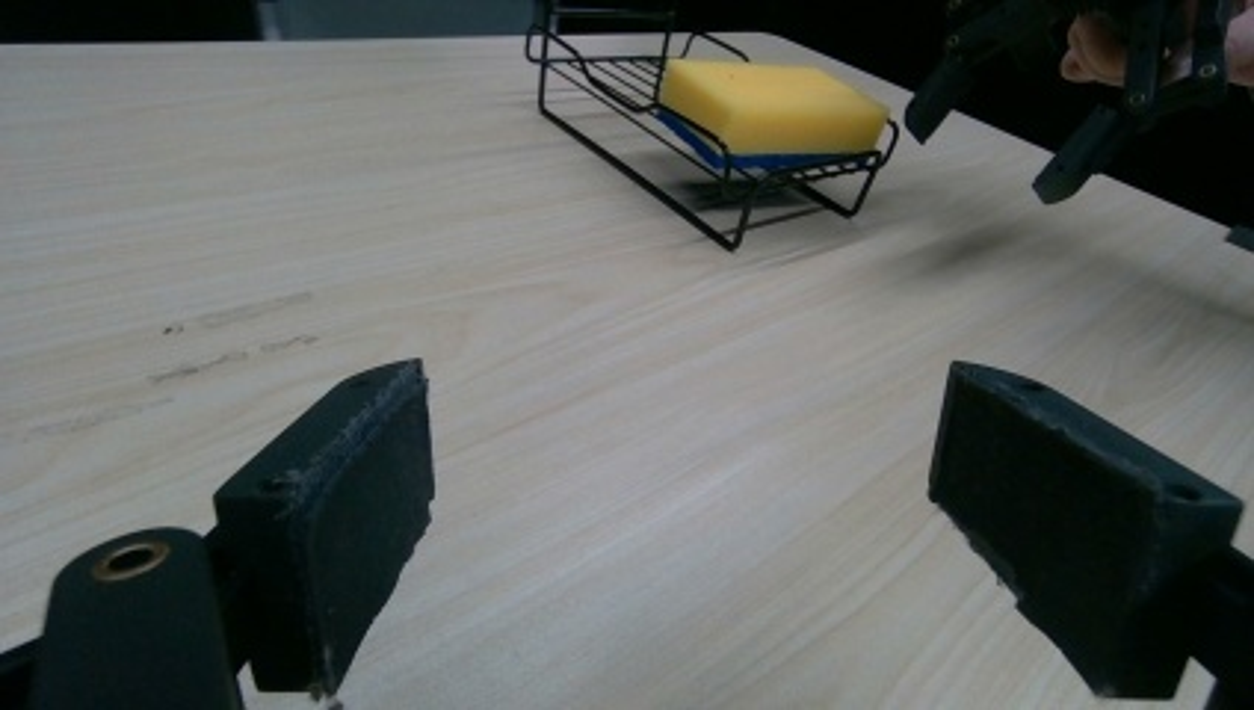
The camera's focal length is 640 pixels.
Question: Length of the yellow sponge (millimeters)? Format: JSON
Answer: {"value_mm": 128}

Question: Let me know the depth of the yellow sponge. Measure in millimeters. Format: JSON
Answer: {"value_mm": 333}

